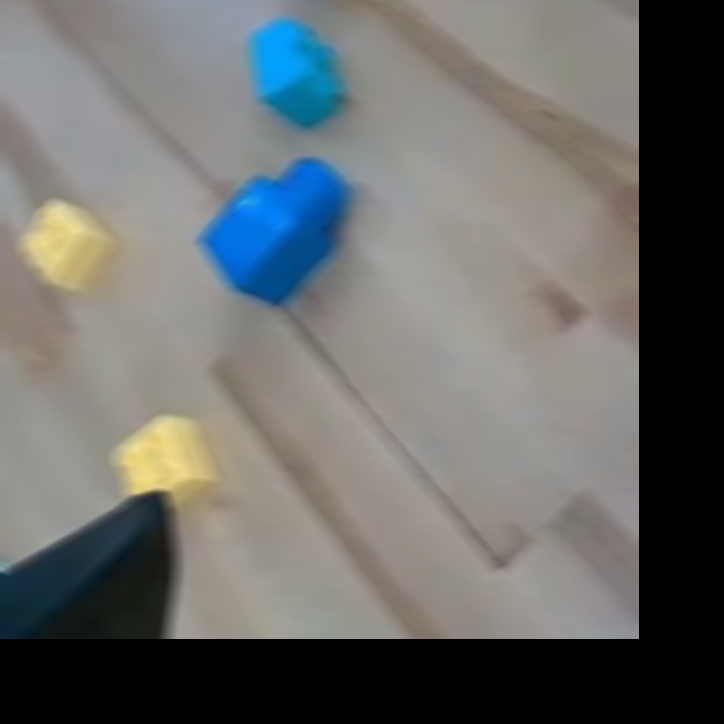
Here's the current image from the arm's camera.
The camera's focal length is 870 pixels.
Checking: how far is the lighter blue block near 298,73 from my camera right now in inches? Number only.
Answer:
13.7
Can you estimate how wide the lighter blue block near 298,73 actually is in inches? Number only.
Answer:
1.4
